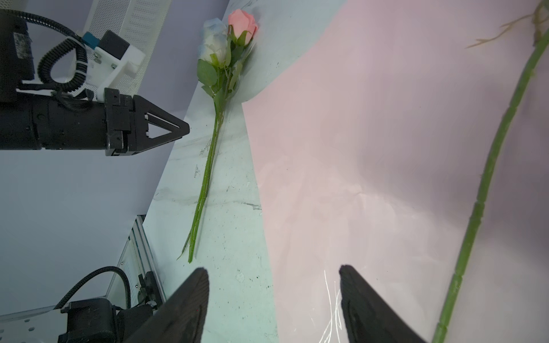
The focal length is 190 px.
the paired roses located at (215, 129) ahead of fingertips along the gripper's axis	0.326 metres
